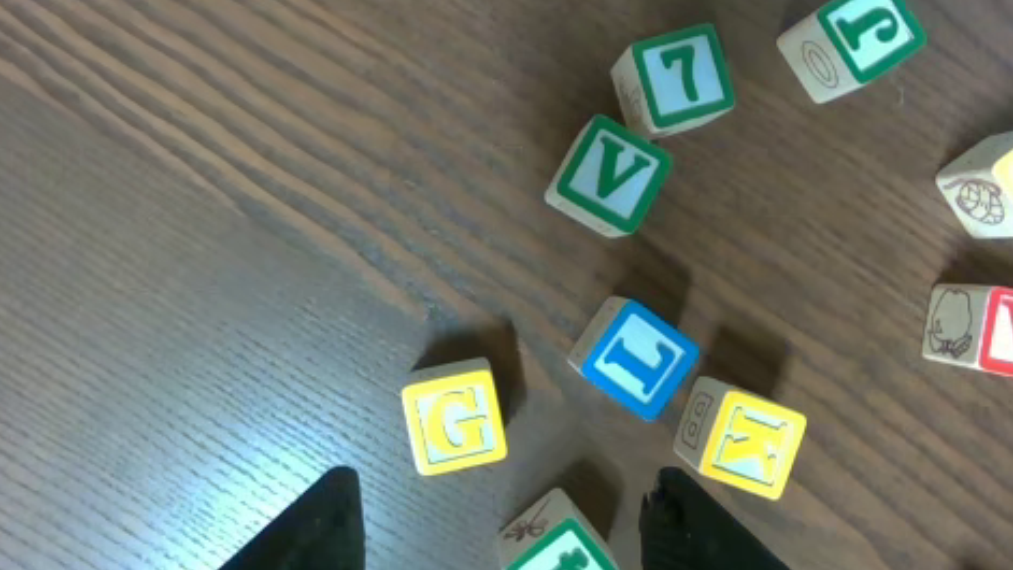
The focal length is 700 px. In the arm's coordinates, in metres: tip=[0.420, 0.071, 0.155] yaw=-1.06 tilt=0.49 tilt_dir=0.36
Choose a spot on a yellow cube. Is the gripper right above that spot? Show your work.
Yellow cube: at (452, 409)
Spot straight below the gripper: (461, 377)
Offset right in the image ≈ -0.004 m
Offset up in the image ≈ -0.011 m
Image right, in the arm's axes = (cos(yaw), sin(yaw)) = (cos(-1.06), sin(-1.06)) = (0.489, -0.872)
Image up, in the arm's axes = (-sin(yaw), cos(yaw)) = (0.872, 0.489)
Move = offset right · image right + offset up · image up = -0.004 · (0.489, -0.872) + (-0.011) · (0.872, 0.489) = (-0.012, -0.002) m
New position = tip + move = (0.420, 0.071) + (-0.012, -0.002) = (0.408, 0.069) m
Distance to move = √((-0.012)² + (-0.002)²) = 0.012 m
Lined up (within 0.02 m)? 0.012 < 0.02, so yes
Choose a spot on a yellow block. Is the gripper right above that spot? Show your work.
Yellow block: at (758, 431)
Spot straight below the gripper: (461, 377)
Offset right in the image ≈ 0.098 m
Offset up in the image ≈ -0.018 m
Image right, in the arm's axes = (cos(yaw), sin(yaw)) = (cos(-1.06), sin(-1.06)) = (0.489, -0.872)
Image up, in the arm's axes = (-sin(yaw), cos(yaw)) = (0.872, 0.489)
Move = offset right · image right + offset up · image up = 0.098 · (0.489, -0.872) + (-0.018) · (0.872, 0.489) = (0.032, -0.094) m
New position = tip + move = (0.420, 0.071) + (0.032, -0.094) = (0.452, -0.023) m
Distance to move = √(0.032² + (-0.094)²) = 0.099 m
Lined up (within 0.02 m)? 0.099 ≥ 0.02, so no
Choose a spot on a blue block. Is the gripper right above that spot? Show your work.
Blue block: at (644, 358)
Spot straight below the gripper: (461, 377)
Offset right in the image ≈ 0.060 m
Offset up in the image ≈ 0.007 m
Image right, in the arm's axes = (cos(yaw), sin(yaw)) = (cos(-1.06), sin(-1.06)) = (0.489, -0.872)
Image up, in the arm's axes = (-sin(yaw), cos(yaw)) = (0.872, 0.489)
Move = offset right · image right + offset up · image up = 0.060 · (0.489, -0.872) + 0.007 · (0.872, 0.489) = (0.035, -0.049) m
New position = tip + move = (0.420, 0.071) + (0.035, -0.049) = (0.455, 0.022) m
Distance to move = √(0.035² + (-0.049)²) = 0.060 m
Lined up (within 0.02 m)? 0.060 ≥ 0.02, so no
